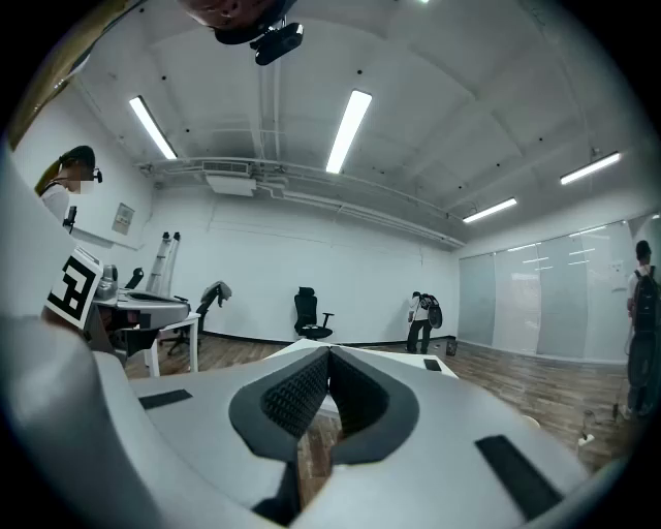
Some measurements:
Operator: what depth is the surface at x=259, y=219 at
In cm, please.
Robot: 284 centimetres
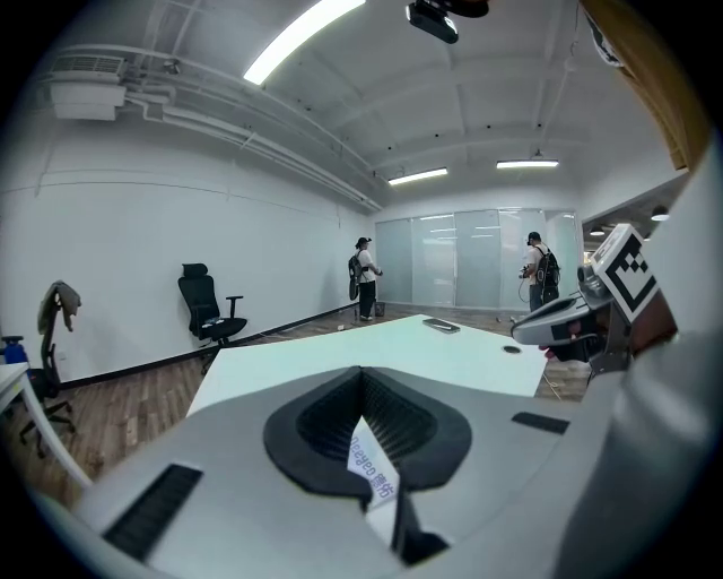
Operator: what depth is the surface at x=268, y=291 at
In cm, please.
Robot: 245 centimetres
